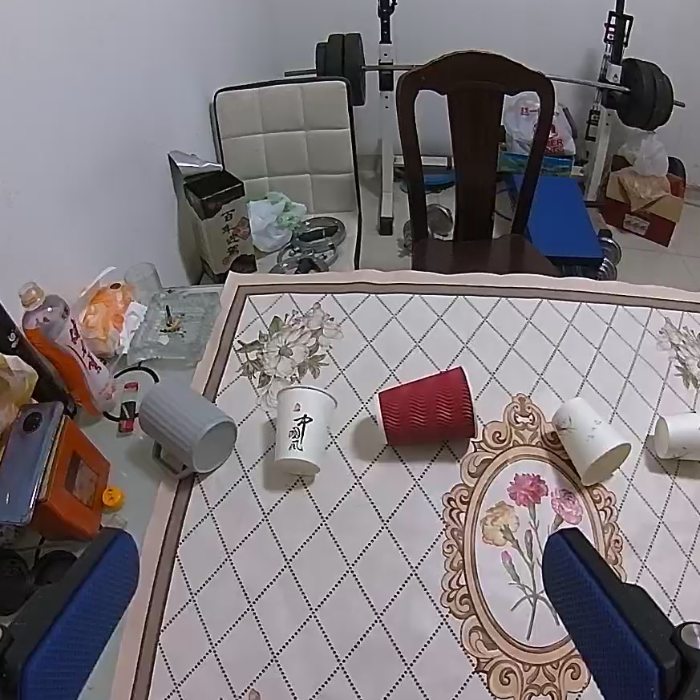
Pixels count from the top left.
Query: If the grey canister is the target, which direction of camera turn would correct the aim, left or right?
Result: left
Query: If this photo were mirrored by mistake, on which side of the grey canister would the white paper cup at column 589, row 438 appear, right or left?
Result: left
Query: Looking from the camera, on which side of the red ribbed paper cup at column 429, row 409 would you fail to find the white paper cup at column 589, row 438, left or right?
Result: left
